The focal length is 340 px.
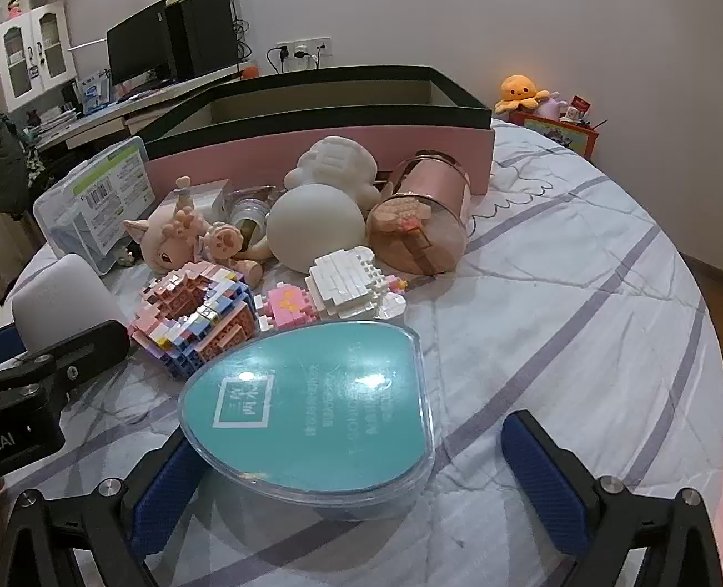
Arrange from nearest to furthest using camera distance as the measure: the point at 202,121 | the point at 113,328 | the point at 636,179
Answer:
the point at 113,328 < the point at 202,121 < the point at 636,179

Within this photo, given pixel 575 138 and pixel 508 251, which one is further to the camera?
pixel 575 138

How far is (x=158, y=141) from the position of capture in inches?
7.35

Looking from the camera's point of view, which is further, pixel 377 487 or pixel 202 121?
pixel 202 121

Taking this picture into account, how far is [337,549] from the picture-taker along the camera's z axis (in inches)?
2.98

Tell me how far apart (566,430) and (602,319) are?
0.211 feet

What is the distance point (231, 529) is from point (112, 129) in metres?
1.54

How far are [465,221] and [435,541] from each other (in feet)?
0.41

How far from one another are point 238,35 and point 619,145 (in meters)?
1.72

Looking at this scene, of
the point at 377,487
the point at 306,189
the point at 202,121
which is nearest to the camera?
the point at 377,487

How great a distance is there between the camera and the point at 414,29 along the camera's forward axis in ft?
3.37

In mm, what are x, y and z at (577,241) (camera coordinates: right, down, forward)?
(127, -33, 172)

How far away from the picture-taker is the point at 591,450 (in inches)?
3.49

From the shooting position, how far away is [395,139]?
7.52 inches

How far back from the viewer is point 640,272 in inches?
6.00

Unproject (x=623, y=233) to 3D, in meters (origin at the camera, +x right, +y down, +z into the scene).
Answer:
(0.177, -0.044, 0.180)

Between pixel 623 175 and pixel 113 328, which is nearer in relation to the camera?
pixel 113 328

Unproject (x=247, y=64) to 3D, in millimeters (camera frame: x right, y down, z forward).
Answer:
(-487, -1010, 1192)

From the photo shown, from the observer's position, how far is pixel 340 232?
14.7cm

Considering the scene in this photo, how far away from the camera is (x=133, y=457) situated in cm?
9.3

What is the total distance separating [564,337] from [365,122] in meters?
0.16

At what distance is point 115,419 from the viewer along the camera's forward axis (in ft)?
0.34

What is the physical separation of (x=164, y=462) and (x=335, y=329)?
0.199ft
